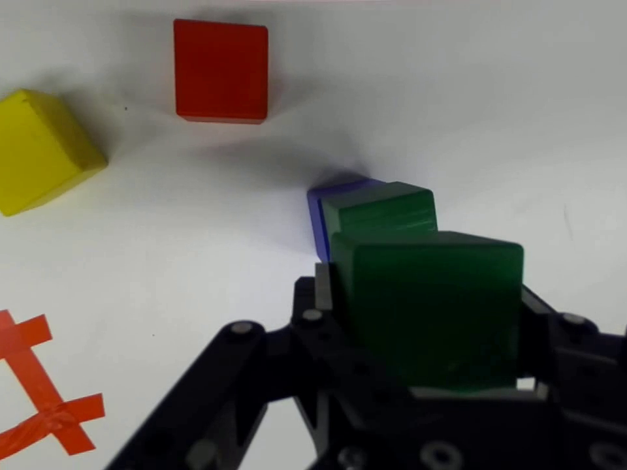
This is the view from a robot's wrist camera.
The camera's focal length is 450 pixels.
What's the z-distance of the green block @ <435, 313> from the camera? Tell me briefly.
Answer:
I'd estimate 132 mm.
Looking at this photo, what's the depth of pixel <626, 96>? Tell me briefly.
Answer:
Pixel <626, 96> sits about 341 mm away.
Can you see whether pixel <563, 176> or pixel <420, 194> is farther from the camera? Tell me briefly.
Answer:
I think pixel <563, 176>.
I need to know which of pixel <418, 32> and pixel <488, 278> is farther from the camera. Tell me briefly.
Answer:
Probably pixel <418, 32>.
Can you tell how far pixel <520, 151> is from the camera? Tell me briefly.
Answer:
Close to 335 mm.
Can you tell how far pixel <120, 358> is from the camera? Tell me briefly.
Answer:
316 mm, roughly.
In three-dimensional space, how far apart are pixel <420, 194> and the green block @ <435, 313>? Tell me briefly.
Answer:
My estimate is 99 mm.
